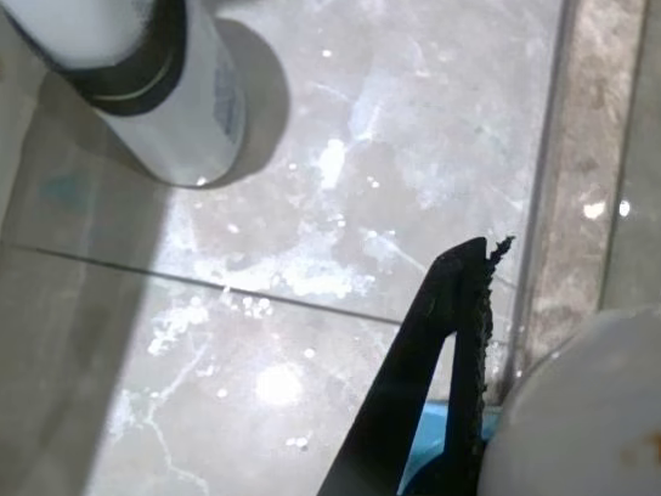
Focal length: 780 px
The camera is separated from the surface at x=254, y=271 by 49.9 cm.
From the lens, the surface at x=292, y=422 is about 47.9 cm away.
The estimated depth of the surface at x=478, y=190 from the camera is 50.4 cm.
From the look of it, the surface at x=89, y=265 is 50.5 cm from the camera.
The surface at x=616, y=13 has a depth from the camera of 48.7 cm.
From the viewpoint of this photo, the surface at x=297, y=303 is 49.4 cm away.
